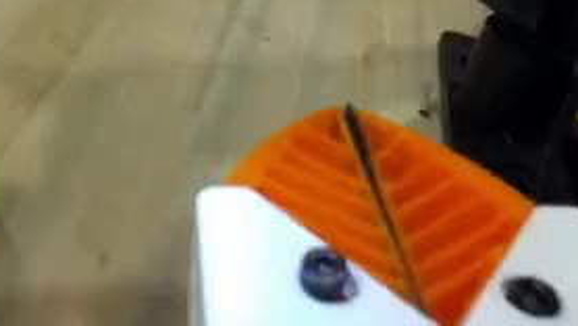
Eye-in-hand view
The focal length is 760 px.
Q: Please tell me the depth of the point at (312,273) as seen from the camera. Answer in m. Return JSON.
A: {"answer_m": 0.120}
Q: Work out how far the point at (161,77) is from the camera's viewpoint. Answer in m. Return JSON.
A: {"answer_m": 0.491}
Q: Compute the depth of the point at (242,92) in camera coordinates. Answer in m. Return JSON.
A: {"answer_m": 0.500}
Q: What's the difference between how far the point at (77,79) is and how far the point at (491,204) is from the camera? Answer in m. Return JSON.
A: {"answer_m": 0.318}
Q: Okay, the point at (100,297) versus the point at (460,86): which one's closer to the camera? Return JSON.
A: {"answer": "point at (100,297)"}
Q: Taking depth into account, what's the distance between the point at (100,297) and the point at (460,86)? Answer in m. Return JSON.
A: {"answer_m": 0.293}
